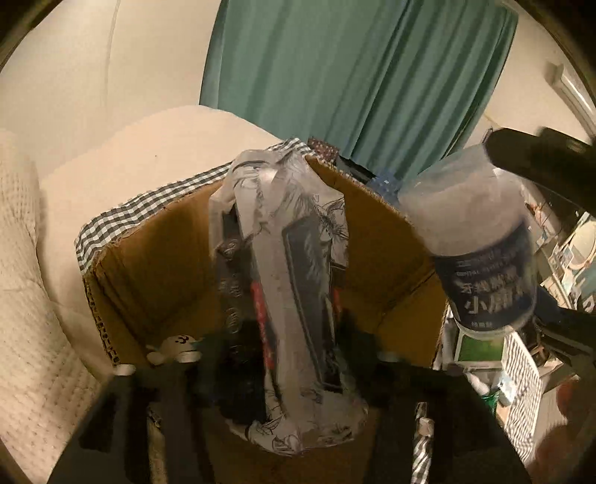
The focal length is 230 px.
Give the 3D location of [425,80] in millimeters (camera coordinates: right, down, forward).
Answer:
(1108, -1421, 1213)

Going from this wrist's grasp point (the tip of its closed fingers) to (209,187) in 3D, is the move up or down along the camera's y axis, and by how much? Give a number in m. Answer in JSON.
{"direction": "up", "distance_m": 0.092}

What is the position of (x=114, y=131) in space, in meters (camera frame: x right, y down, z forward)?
(-0.521, -0.365, 0.457)

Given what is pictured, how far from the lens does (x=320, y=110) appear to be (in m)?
1.35

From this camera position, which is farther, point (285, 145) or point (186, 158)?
point (285, 145)

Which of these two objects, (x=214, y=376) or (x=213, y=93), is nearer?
(x=214, y=376)

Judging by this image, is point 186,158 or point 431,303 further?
point 186,158

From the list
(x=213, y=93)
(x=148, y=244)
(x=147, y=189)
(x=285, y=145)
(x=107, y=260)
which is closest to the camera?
(x=107, y=260)

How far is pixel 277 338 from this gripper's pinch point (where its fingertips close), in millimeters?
51

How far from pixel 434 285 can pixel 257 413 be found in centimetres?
22.3

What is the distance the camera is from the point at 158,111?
0.54 meters

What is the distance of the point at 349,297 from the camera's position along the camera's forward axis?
31.5cm

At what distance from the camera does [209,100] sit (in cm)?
66.5

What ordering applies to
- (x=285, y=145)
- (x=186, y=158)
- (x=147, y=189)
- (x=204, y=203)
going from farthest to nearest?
(x=285, y=145) > (x=186, y=158) > (x=147, y=189) > (x=204, y=203)

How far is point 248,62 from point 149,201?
776 millimetres

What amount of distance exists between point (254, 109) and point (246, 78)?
17.7 centimetres

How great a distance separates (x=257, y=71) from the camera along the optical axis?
744 millimetres

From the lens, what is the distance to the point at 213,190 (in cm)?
18.3

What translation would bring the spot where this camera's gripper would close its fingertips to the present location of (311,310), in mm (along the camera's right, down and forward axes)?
(9, -13, -45)

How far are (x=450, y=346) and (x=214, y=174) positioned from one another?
53.5cm

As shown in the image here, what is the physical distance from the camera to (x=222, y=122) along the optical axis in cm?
57.1

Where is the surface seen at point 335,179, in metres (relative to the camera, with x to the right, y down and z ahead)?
(0.055, -0.090, 0.259)

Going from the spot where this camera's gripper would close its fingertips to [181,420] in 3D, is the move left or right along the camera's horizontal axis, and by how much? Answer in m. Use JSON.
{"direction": "left", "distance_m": 0.029}

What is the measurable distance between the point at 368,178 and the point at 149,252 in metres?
2.10

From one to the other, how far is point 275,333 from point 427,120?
2.10 metres

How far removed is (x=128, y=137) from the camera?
44.5cm

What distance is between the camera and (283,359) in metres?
0.08
